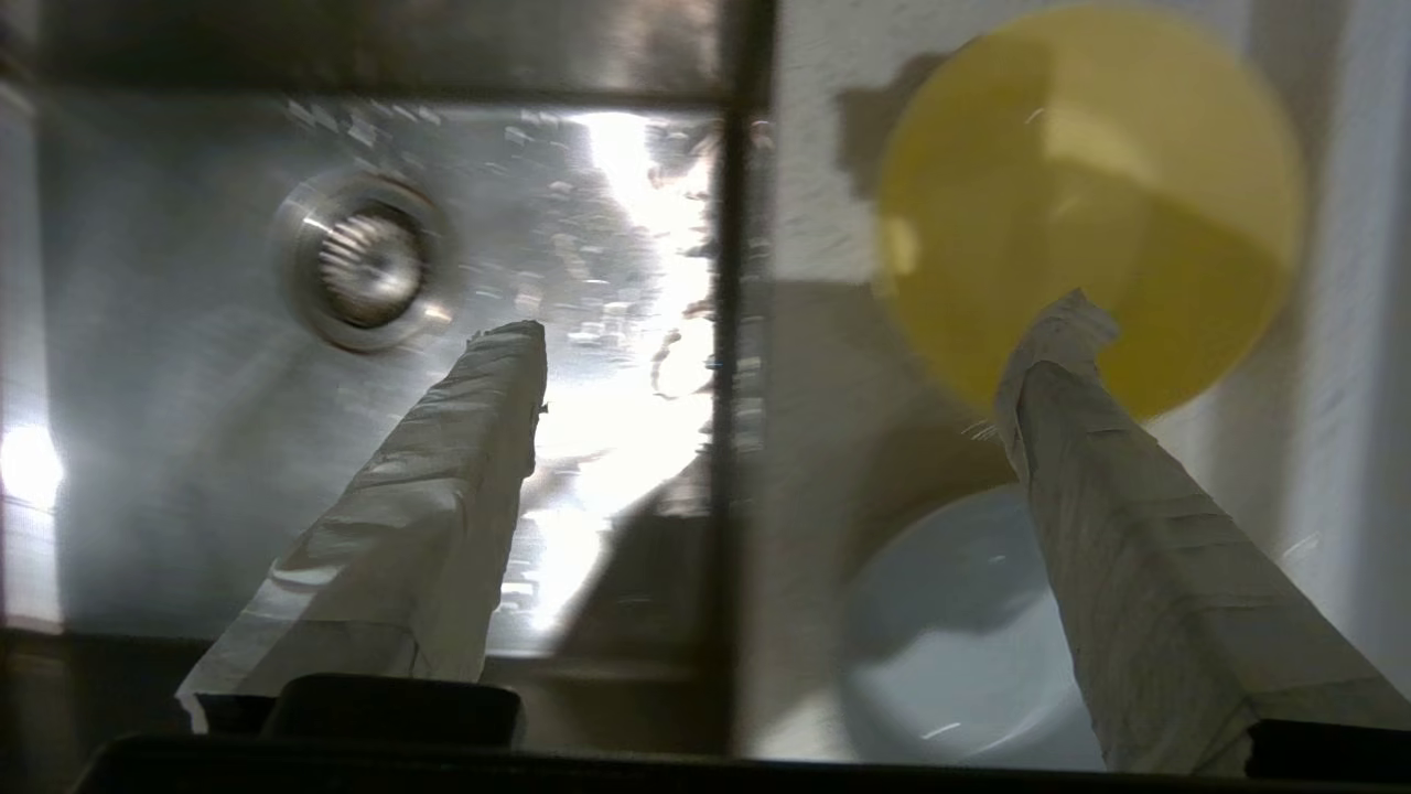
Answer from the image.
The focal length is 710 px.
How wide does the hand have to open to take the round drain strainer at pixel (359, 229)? 117 millimeters or so.
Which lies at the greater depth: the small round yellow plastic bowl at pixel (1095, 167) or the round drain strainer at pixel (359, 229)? The round drain strainer is farther.
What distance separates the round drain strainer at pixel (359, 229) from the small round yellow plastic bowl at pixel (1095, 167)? My estimate is 447 millimeters.
